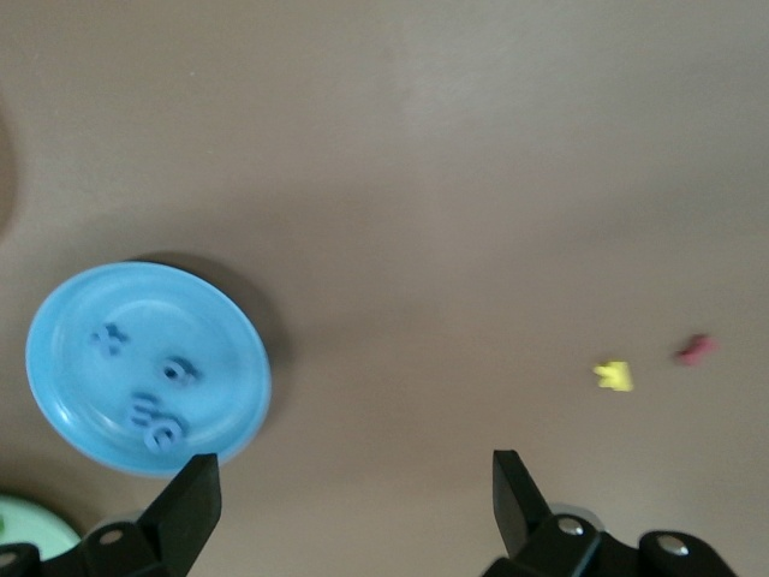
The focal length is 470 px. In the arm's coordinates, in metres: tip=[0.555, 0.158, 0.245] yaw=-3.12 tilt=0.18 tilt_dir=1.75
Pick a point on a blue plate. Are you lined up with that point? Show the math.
Blue plate: pixel (148, 367)
Spot straight below the gripper: (363, 276)
Error right in the picture ≈ -0.192 m
Error up in the picture ≈ -0.075 m
Picture right, in the arm's axes = (cos(yaw), sin(yaw)) = (cos(-3.12), sin(-3.12)) = (-1.000, -0.022)
Picture up, in the arm's axes = (-sin(yaw), cos(yaw)) = (0.022, -1.000)
Move = error right × picture right + error up × picture up = -0.192 × (-1.000, -0.022) + (-0.075) × (0.022, -1.000) = (0.190, 0.079) m
New position = tip + move = (0.555, 0.158) + (0.190, 0.079) = (0.745, 0.237) m
Distance to move = √(0.190² + 0.079²) = 0.206 m
Lined up (within 0.02 m)? 0.206 ≥ 0.02, so no
